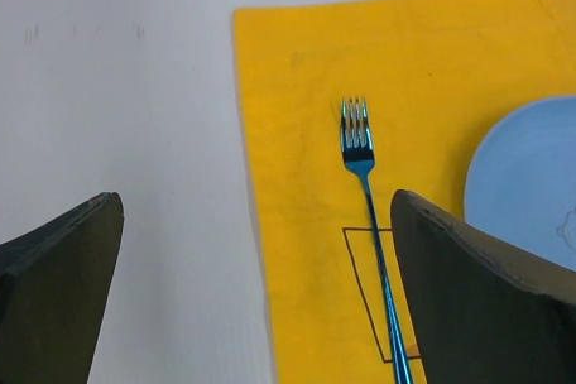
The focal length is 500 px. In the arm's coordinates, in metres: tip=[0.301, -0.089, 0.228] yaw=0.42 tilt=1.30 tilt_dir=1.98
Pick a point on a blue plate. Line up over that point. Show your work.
Blue plate: at (557, 178)
Where the gripper would land: (251, 297)
Gap right in the picture: about 0.228 m
Gap up in the picture: about 0.084 m
Picture right, in the arm's axes = (cos(yaw), sin(yaw)) = (cos(0.42), sin(0.42)) = (0.913, 0.408)
Picture up, in the arm's axes = (-sin(yaw), cos(yaw)) = (-0.408, 0.913)
Move = gap right * picture right + gap up * picture up = 0.228 * (0.913, 0.408) + 0.084 * (-0.408, 0.913) = (0.174, 0.170) m
Goal = tip + move = (0.301, -0.089) + (0.174, 0.170) = (0.475, 0.081) m
Length of the move = sqrt(0.174^2 + 0.170^2) = 0.243 m
Already lined up (within 0.02 m)? 0.243 >= 0.02, so no
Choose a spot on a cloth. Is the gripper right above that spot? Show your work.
Cloth: at (440, 65)
Where the gripper would land: (251, 297)
Gap right in the picture: about 0.156 m
Gap up in the picture: about 0.185 m
Picture right, in the arm's axes = (cos(yaw), sin(yaw)) = (cos(0.42), sin(0.42)) = (0.913, 0.408)
Picture up, in the arm's axes = (-sin(yaw), cos(yaw)) = (-0.408, 0.913)
Move = gap right * picture right + gap up * picture up = 0.156 * (0.913, 0.408) + 0.185 * (-0.408, 0.913) = (0.067, 0.233) m
Goal = tip + move = (0.301, -0.089) + (0.067, 0.233) = (0.368, 0.144) m
Length of the move = sqrt(0.067^2 + 0.233^2) = 0.242 m
Lined up (within 0.02 m)? 0.242 >= 0.02, so no
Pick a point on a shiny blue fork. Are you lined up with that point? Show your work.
Shiny blue fork: at (355, 134)
Where the gripper would land: (251, 297)
Gap right in the picture: about 0.079 m
Gap up in the picture: about 0.121 m
Picture right, in the arm's axes = (cos(yaw), sin(yaw)) = (cos(0.42), sin(0.42)) = (0.913, 0.408)
Picture up, in the arm's axes = (-sin(yaw), cos(yaw)) = (-0.408, 0.913)
Move = gap right * picture right + gap up * picture up = 0.079 * (0.913, 0.408) + 0.121 * (-0.408, 0.913) = (0.023, 0.143) m
Goal = tip + move = (0.301, -0.089) + (0.023, 0.143) = (0.324, 0.054) m
Length of the move = sqrt(0.023^2 + 0.143^2) = 0.145 m
Lined up (within 0.02 m)? 0.145 >= 0.02, so no
